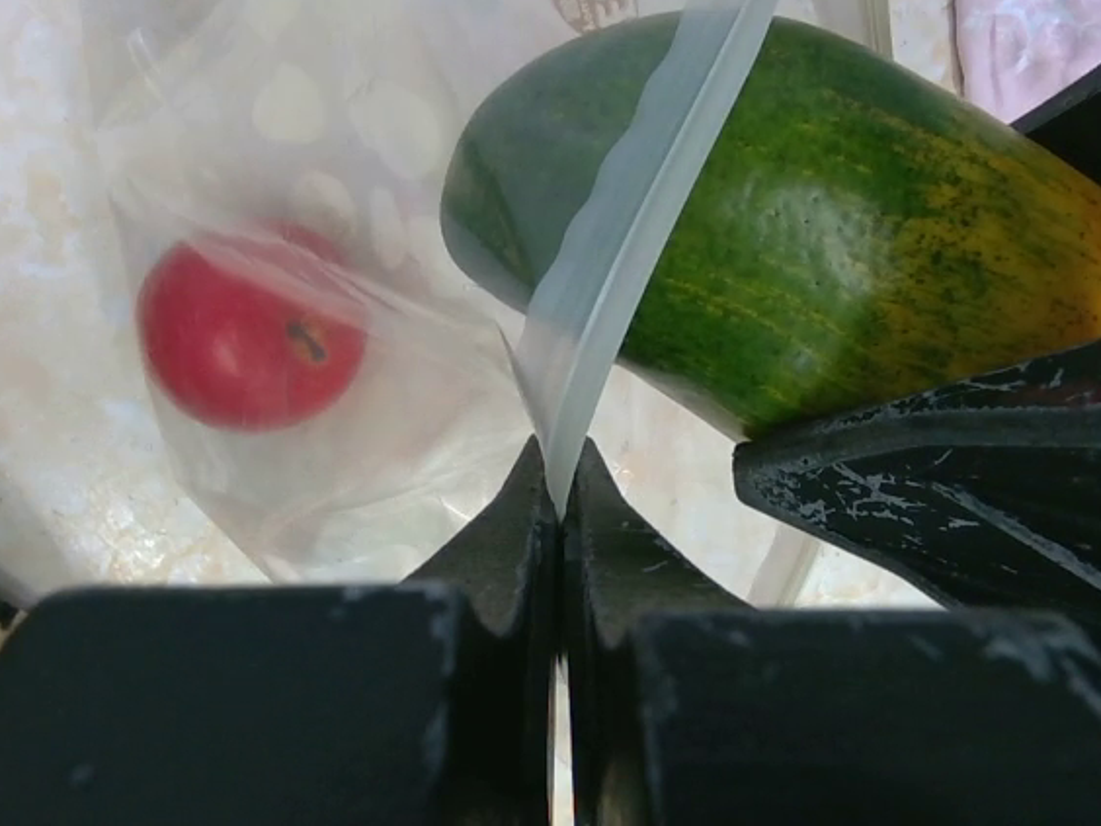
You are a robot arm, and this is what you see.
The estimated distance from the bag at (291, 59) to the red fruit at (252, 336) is 11.8 centimeters.
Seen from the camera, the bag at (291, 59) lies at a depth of 32.1 centimeters.
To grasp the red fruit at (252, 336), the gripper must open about 8.9 centimeters.
